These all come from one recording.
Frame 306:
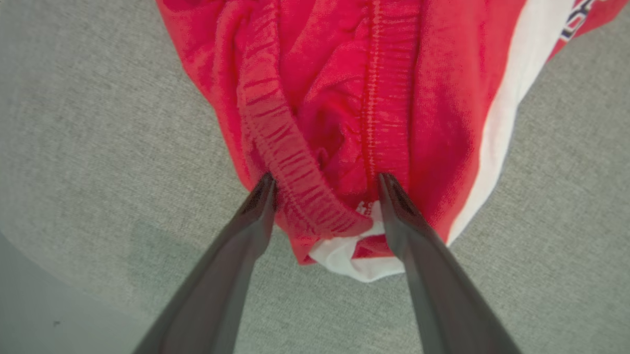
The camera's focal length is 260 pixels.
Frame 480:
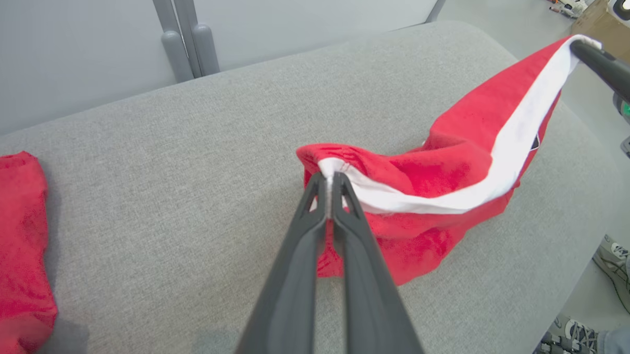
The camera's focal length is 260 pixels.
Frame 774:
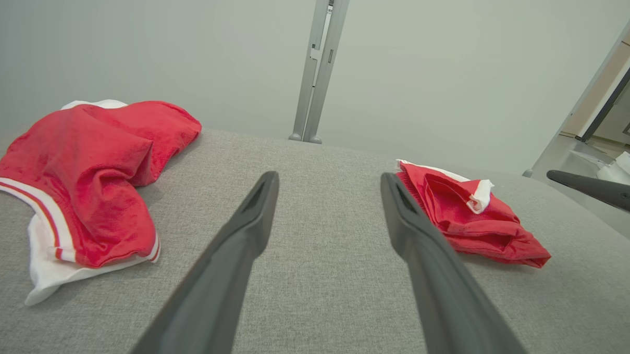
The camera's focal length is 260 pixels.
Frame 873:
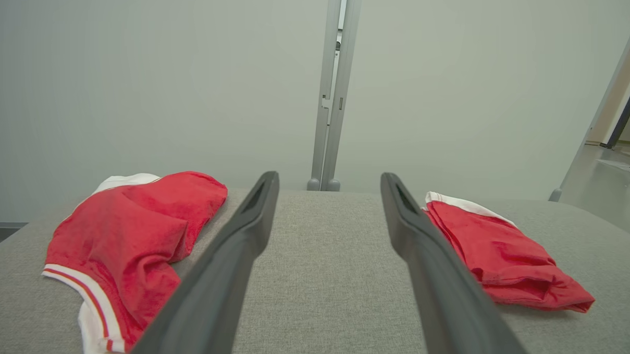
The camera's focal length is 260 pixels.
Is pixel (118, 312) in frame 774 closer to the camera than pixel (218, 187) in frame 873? yes
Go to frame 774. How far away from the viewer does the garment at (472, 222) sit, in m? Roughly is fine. about 0.27 m
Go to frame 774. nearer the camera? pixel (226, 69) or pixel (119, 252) pixel (119, 252)
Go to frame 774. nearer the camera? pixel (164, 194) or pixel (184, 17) pixel (164, 194)
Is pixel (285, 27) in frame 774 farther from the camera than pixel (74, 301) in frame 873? yes
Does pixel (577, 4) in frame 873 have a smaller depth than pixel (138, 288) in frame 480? no
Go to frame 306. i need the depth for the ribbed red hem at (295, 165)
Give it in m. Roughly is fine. about 0.10 m
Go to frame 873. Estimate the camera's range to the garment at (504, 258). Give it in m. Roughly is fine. about 0.30 m
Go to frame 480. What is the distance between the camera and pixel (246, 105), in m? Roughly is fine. about 0.33 m
